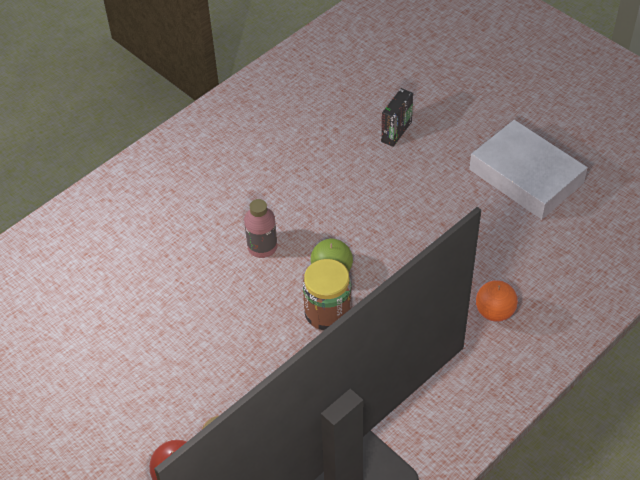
Of the bottle near x=260, y=229 and the spot at pixel x=295, y=418, the lower depth value goes to the spot at pixel x=295, y=418.
Of the spot at pixel x=202, y=459 and the jar near x=326, y=292, the one farther from the camera is the jar near x=326, y=292.
Relative to the camera, the box near x=528, y=169 sits at a depth of 2.1 metres.
